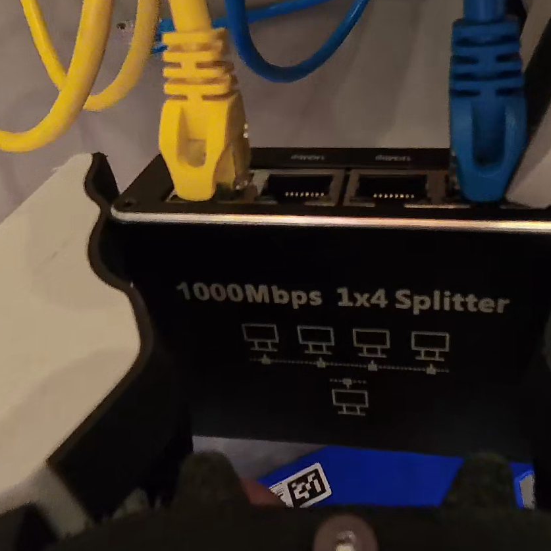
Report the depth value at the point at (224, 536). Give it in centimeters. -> 6 cm
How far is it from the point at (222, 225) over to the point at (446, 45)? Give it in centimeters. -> 28 cm
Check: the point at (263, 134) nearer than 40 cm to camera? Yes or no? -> yes
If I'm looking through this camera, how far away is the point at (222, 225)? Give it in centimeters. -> 9 cm
